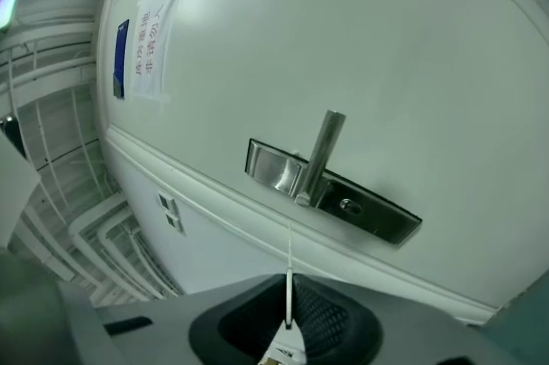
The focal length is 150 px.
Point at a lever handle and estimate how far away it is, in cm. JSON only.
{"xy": [332, 124], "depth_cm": 14.0}
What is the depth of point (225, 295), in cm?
6.4
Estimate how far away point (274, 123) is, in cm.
21.9
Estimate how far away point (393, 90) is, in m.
0.145
